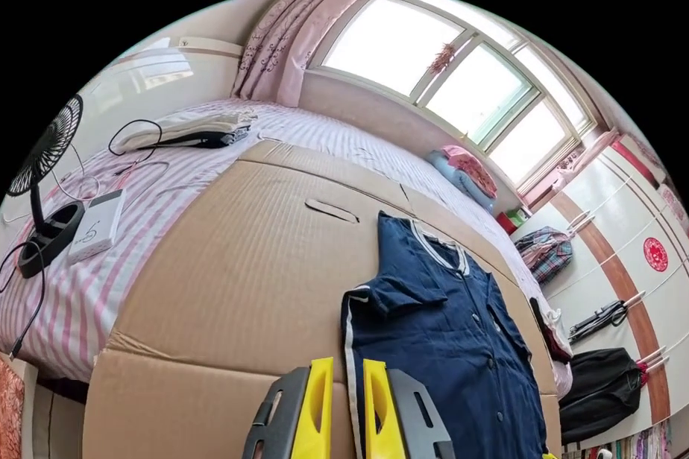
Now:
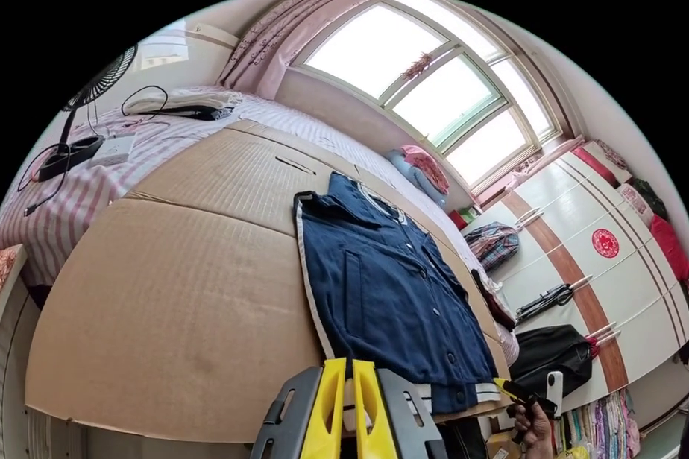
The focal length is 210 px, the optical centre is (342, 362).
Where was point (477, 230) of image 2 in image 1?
[528, 236]
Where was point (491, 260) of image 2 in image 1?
[544, 271]
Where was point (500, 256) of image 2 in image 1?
[554, 267]
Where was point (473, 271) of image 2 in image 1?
[532, 300]
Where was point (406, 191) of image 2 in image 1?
[455, 202]
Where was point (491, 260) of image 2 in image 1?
[545, 271]
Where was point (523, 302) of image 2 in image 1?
[577, 320]
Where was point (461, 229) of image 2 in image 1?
[512, 234]
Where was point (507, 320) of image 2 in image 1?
[565, 356]
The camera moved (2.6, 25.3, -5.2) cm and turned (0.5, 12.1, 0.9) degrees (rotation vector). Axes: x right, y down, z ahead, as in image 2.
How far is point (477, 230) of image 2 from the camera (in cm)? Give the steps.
Same point in image 1: (528, 236)
Lens distortion: too large to triangulate
Depth ≈ 238.6 cm
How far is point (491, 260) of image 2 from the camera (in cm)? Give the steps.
Same point in image 1: (545, 271)
Lens distortion: too large to triangulate
Depth ≈ 224.6 cm
